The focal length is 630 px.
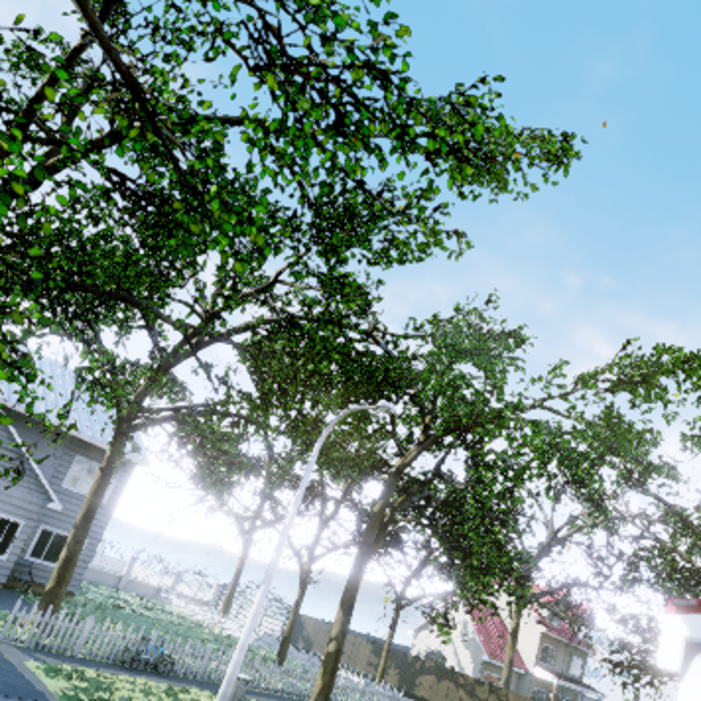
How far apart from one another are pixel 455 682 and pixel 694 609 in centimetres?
3977

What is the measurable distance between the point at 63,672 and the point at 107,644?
14.1 ft

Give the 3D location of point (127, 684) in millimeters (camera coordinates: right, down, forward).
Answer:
(-5395, 8232, 15276)

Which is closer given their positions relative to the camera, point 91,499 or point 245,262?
point 245,262

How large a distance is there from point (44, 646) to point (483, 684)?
27038 millimetres

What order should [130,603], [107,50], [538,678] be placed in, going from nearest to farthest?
[107,50]
[130,603]
[538,678]

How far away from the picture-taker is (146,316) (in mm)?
14563

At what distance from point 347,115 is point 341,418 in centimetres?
1234

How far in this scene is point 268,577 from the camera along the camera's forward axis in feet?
54.0

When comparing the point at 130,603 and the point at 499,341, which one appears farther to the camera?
the point at 130,603

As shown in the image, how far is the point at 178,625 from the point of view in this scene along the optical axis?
30.9m

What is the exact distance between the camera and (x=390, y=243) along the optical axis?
1743 cm

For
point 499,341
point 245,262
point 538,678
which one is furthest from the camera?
point 538,678

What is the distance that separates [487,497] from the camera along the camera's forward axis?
51.2 ft

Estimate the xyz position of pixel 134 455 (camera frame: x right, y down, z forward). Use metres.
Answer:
(-9.21, 4.73, 27.92)

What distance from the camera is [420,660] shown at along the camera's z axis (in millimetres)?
38424

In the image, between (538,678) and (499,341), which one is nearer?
(499,341)

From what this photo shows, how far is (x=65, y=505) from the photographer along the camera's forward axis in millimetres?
26393

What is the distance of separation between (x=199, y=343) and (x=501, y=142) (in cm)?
1279

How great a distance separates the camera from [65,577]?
60.9 feet

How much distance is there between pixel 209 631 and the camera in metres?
31.8

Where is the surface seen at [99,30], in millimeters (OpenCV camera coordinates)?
(-2090, -2675, 5790)

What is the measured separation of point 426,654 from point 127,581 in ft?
67.3
